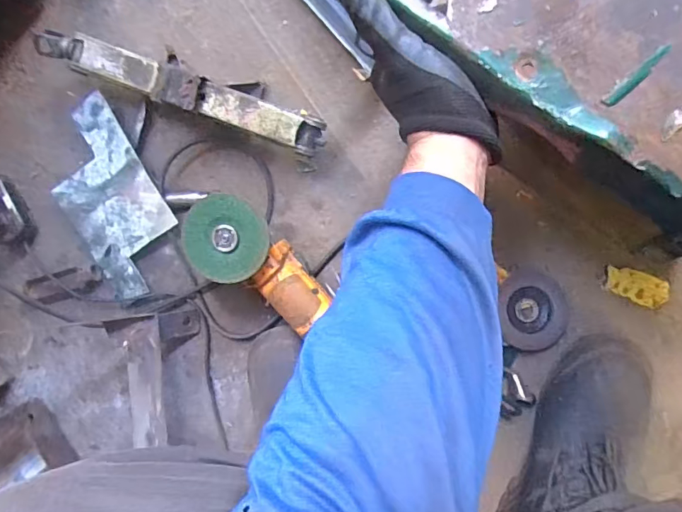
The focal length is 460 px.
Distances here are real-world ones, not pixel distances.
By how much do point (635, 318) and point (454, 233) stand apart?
413 mm

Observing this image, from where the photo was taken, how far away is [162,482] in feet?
0.84

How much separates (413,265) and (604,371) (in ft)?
1.22

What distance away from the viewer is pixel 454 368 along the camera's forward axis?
241 mm

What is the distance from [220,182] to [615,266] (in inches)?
19.68

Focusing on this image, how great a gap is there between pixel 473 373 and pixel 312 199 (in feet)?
1.25

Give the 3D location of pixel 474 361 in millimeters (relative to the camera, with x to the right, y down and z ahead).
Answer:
(74, 58, 257)

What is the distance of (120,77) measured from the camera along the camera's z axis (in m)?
0.53

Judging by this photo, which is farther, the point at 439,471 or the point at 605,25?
the point at 605,25

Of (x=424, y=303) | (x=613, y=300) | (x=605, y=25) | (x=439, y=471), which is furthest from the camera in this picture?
(x=613, y=300)

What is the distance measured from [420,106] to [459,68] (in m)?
0.04

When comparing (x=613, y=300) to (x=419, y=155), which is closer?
(x=419, y=155)

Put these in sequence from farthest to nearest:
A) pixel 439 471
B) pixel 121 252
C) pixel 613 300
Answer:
pixel 121 252 → pixel 613 300 → pixel 439 471

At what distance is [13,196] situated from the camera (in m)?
0.63

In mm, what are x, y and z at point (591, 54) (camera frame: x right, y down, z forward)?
(165, -133, 308)

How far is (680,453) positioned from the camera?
57.3 centimetres

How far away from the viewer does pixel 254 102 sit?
0.52 m

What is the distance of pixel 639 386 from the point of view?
515mm

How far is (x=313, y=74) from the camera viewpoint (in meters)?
0.58

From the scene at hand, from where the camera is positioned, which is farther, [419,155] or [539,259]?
[539,259]

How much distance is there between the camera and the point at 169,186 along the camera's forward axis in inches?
23.61

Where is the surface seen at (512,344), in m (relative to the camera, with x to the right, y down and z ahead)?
(0.207, 0.106, 0.564)

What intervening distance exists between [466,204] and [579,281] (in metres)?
0.34
